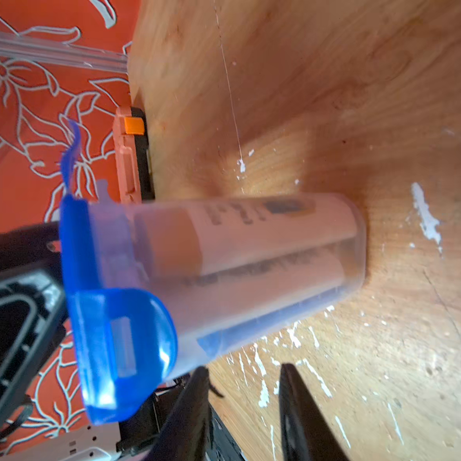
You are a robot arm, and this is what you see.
Tell me the sideways distance I'd have to cover to line up with the toiletry kit seen at (x=267, y=231). Measure in m.
Answer: 0.009 right
how to center the jaws on the lidded tub seen at (x=244, y=260)? left or right, up or down, how much
Measure in m.
Answer: 0.002 left, then 0.026 up
Would the gripper still be short of the toiletry kit seen at (x=267, y=231) after advancing 0.1 m in the direction it points?
Answer: No.
